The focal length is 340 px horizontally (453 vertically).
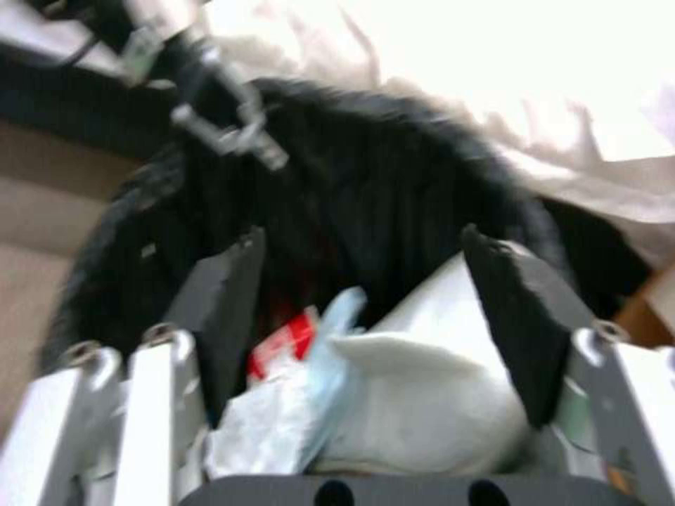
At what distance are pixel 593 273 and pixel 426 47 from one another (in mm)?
562

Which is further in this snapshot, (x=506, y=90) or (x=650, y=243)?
(x=650, y=243)

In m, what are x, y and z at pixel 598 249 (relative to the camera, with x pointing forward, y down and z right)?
(0.682, -0.005, 0.518)

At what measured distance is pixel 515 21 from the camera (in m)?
0.445

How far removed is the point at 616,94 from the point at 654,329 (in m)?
0.393

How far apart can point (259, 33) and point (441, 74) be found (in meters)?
0.238

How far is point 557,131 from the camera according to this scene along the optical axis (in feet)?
1.604

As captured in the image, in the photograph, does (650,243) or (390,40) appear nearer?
(390,40)

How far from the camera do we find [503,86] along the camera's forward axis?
468 mm

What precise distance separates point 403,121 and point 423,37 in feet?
0.723

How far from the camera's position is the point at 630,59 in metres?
0.445

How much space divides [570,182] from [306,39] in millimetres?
426

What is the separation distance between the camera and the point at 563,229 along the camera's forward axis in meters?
0.643

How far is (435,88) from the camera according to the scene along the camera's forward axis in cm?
45.9

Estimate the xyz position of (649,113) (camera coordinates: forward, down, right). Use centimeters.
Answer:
(44.3, -13.6, 40.2)

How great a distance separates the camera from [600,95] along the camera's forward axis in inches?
18.23

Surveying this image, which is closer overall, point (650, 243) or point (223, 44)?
point (223, 44)

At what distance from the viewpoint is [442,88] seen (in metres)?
0.460

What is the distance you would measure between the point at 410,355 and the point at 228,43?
384 mm

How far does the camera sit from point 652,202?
52.4 centimetres

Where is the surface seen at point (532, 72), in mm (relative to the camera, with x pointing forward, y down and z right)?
(464, -184, 263)
